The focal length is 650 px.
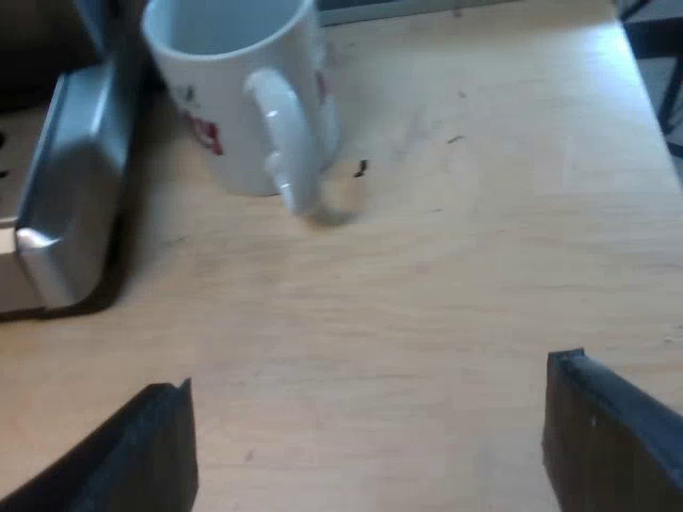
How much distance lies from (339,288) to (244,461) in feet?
0.30

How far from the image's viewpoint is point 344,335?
0.31 meters

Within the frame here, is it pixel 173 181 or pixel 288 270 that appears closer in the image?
pixel 288 270

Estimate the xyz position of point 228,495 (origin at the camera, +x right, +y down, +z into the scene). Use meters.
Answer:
(-0.051, 0.094, 0.272)

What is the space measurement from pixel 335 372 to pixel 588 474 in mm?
206

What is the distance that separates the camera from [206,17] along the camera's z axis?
341mm

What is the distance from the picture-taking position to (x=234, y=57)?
285mm

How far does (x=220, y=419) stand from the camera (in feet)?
0.95

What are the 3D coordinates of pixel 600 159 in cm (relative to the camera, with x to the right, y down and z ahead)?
(13.1, -5.7, 34.5)

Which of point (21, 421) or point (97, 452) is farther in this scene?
point (21, 421)

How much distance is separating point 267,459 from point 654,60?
1422mm

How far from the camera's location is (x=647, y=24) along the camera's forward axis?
52.85 inches

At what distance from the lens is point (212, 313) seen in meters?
0.32

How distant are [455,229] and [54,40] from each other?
23.6 cm

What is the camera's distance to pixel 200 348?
0.31 meters

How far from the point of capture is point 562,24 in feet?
1.35

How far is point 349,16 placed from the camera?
43.4 centimetres

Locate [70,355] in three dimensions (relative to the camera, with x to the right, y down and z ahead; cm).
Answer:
(-13.7, 4.3, 32.1)

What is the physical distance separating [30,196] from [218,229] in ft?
0.30

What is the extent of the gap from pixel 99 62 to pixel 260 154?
0.11m

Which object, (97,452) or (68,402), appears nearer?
(97,452)

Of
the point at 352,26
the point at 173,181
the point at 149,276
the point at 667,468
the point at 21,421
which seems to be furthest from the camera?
the point at 352,26

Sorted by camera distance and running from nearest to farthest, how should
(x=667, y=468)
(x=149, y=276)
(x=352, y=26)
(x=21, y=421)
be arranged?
(x=667, y=468)
(x=21, y=421)
(x=149, y=276)
(x=352, y=26)
